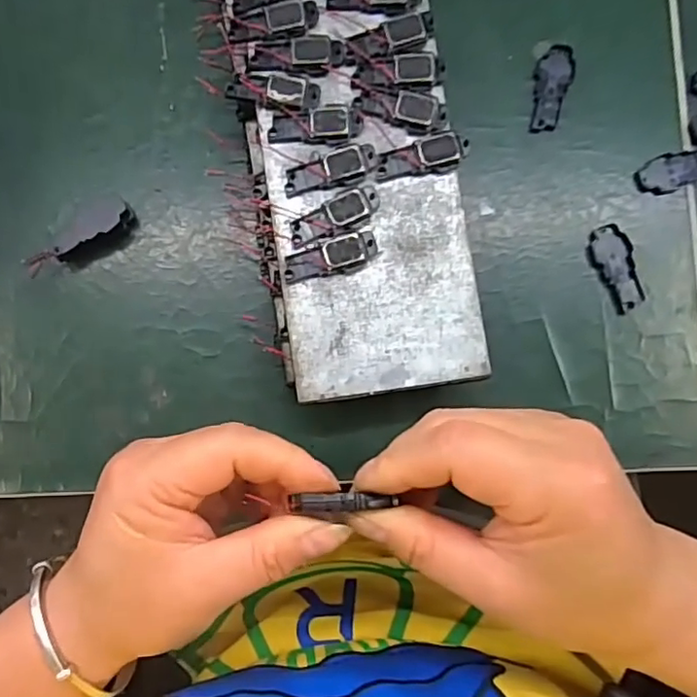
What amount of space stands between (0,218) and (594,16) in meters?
0.30

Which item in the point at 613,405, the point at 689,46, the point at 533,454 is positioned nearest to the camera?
the point at 533,454

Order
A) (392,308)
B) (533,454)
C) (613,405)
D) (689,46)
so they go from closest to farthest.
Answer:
(533,454) → (392,308) → (613,405) → (689,46)

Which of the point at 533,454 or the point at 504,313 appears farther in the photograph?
the point at 504,313

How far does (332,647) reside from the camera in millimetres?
269

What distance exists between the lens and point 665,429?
0.28m

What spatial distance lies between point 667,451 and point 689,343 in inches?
1.90

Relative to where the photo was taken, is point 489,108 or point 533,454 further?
point 489,108

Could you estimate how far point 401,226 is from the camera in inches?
10.29

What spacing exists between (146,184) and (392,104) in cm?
11.8

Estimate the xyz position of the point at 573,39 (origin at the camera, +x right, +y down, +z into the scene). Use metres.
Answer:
(0.100, -0.140, 0.308)

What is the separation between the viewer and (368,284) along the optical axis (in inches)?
10.11

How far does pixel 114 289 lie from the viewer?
10.67 inches

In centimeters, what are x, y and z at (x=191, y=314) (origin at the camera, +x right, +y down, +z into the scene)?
(-7.5, -1.5, 27.5)

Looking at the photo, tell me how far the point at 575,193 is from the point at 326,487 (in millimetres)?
185

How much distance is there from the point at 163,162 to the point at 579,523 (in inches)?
9.25

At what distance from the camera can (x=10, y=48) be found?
0.29m

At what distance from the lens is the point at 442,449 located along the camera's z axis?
19.0 centimetres

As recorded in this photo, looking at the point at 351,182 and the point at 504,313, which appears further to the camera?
the point at 504,313

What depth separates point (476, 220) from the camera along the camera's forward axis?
0.29 metres

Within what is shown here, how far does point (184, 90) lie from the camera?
0.29m

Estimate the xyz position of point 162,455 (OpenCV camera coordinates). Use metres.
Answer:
(-0.064, 0.037, 0.194)

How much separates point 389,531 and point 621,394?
13.5cm
